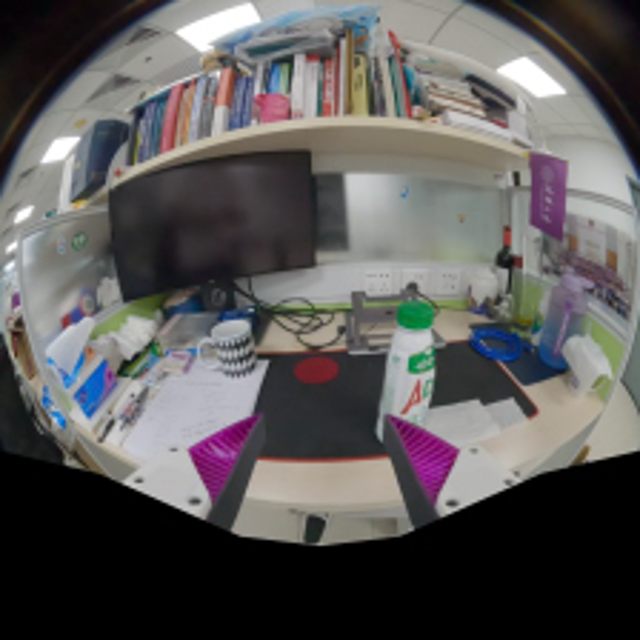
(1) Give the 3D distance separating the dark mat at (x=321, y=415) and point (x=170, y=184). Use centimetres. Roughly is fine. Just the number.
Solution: 61
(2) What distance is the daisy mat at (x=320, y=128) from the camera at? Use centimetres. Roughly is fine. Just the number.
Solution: not in the image
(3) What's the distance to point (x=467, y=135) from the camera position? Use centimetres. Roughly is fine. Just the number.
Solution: 33
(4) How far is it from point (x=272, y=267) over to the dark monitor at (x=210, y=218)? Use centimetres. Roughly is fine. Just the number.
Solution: 21
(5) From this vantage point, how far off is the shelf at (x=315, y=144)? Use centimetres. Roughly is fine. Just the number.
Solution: 49
